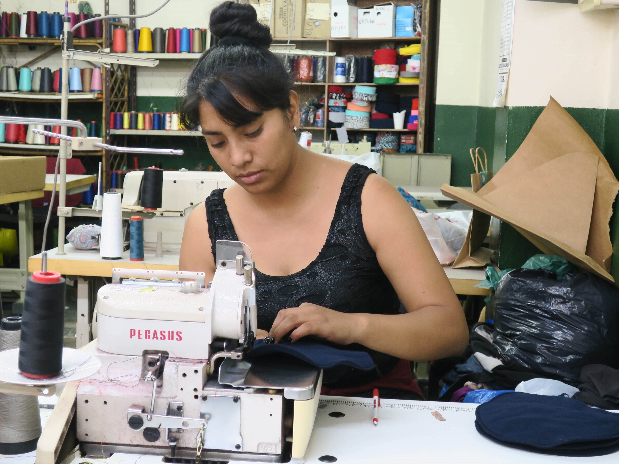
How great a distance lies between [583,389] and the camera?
166cm

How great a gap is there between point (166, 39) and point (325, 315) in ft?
18.8

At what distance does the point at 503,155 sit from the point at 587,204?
54 centimetres

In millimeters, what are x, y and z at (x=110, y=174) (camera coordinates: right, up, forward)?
(-1969, 569, 6505)

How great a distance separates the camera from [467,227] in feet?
9.17

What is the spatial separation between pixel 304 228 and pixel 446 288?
1.08ft

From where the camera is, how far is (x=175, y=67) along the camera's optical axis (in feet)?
22.1

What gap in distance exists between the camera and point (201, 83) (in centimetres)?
130

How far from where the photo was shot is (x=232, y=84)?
1.28 metres

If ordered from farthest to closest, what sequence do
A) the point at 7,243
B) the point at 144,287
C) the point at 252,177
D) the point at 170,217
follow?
the point at 7,243
the point at 170,217
the point at 252,177
the point at 144,287

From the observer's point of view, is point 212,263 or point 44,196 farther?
point 44,196

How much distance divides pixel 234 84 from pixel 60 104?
6.18 m

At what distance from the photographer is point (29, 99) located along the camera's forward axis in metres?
6.66

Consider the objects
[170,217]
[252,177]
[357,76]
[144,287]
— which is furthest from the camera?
[357,76]

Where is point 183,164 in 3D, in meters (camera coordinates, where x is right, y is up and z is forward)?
(-1.30, 0.70, 6.79)

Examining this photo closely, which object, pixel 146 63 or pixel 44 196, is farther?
pixel 44 196

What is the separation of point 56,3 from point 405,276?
21.4 ft

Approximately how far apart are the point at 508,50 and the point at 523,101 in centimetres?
21

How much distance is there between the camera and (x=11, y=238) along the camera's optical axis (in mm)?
4462

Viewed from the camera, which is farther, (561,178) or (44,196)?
(44,196)

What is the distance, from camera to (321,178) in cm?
149

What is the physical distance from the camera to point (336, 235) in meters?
1.41

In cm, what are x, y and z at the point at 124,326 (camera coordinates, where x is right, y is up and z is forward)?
(-28, -14, 100)
